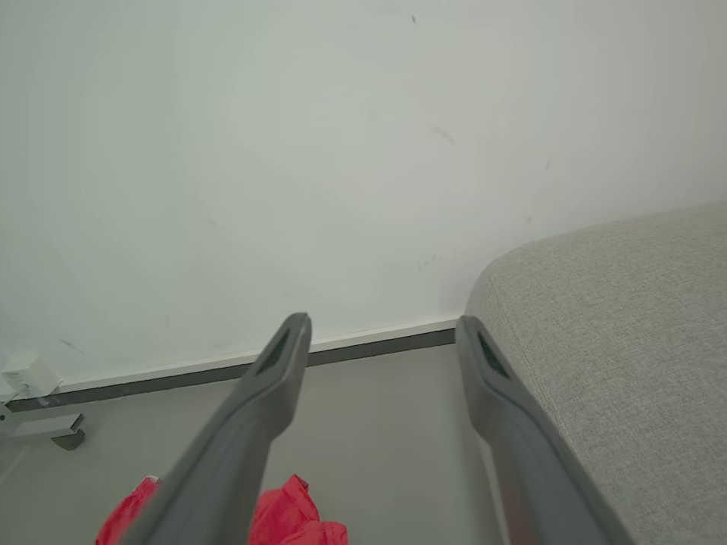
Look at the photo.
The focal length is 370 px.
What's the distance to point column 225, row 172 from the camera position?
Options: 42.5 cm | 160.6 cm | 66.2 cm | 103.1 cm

66.2 cm

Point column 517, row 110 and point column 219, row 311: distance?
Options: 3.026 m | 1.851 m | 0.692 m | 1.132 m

0.692 m

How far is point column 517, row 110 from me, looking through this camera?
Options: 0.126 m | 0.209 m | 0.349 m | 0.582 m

0.582 m

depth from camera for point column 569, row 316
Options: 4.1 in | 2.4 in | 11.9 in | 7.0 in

11.9 in

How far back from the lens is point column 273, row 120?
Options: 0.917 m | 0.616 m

0.616 m

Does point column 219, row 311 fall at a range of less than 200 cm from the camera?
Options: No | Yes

Yes

